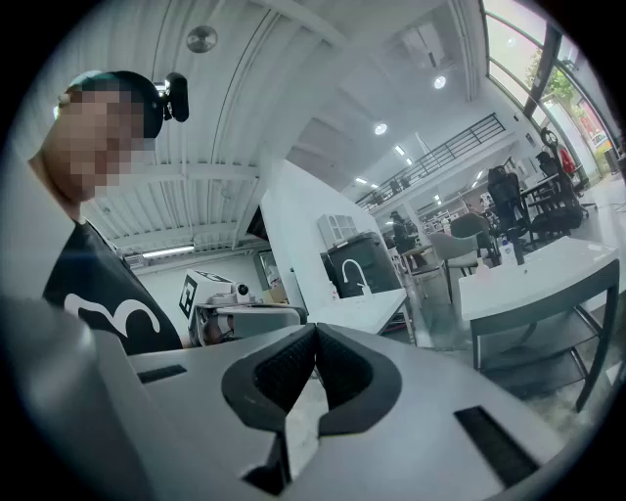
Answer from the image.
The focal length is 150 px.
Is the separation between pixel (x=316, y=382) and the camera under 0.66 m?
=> No
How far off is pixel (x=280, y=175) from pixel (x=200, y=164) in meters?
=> 1.10 m
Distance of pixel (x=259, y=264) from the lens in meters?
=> 3.06 m
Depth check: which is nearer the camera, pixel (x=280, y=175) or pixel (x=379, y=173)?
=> Pixel (x=280, y=175)
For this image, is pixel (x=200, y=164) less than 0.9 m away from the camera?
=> No
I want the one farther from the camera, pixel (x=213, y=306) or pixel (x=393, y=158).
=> Pixel (x=393, y=158)
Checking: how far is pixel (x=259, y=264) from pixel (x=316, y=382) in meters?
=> 2.46 m
